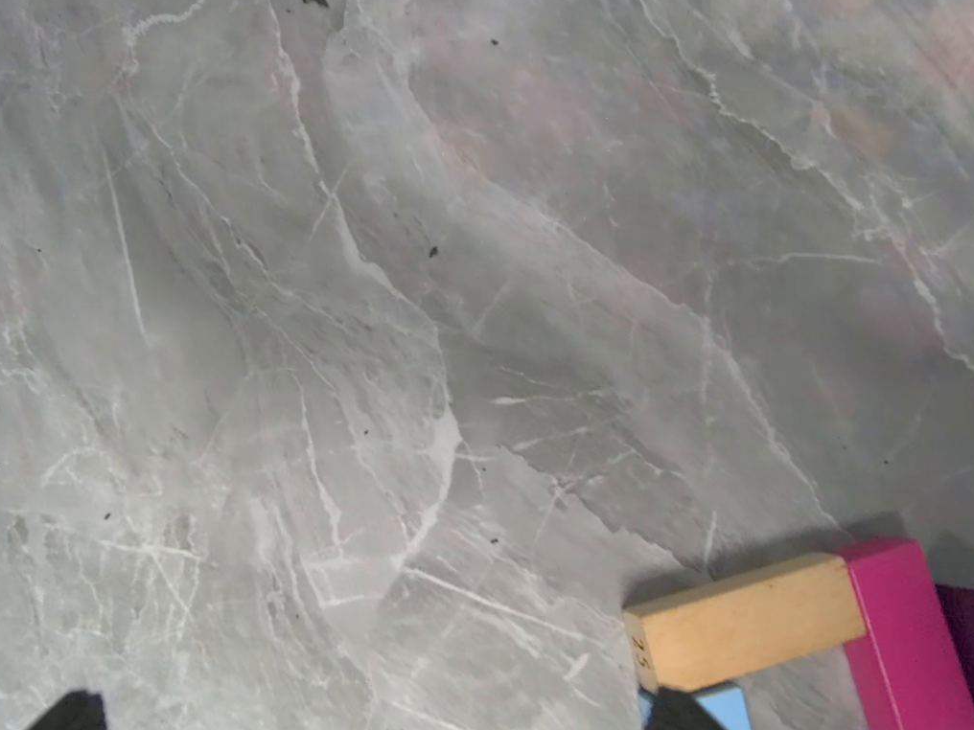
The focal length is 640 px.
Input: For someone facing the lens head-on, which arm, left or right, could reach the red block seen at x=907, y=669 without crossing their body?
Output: left
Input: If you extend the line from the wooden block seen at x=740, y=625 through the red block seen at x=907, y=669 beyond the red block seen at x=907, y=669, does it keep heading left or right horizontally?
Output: right
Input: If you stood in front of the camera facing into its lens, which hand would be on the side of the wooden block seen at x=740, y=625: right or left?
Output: left
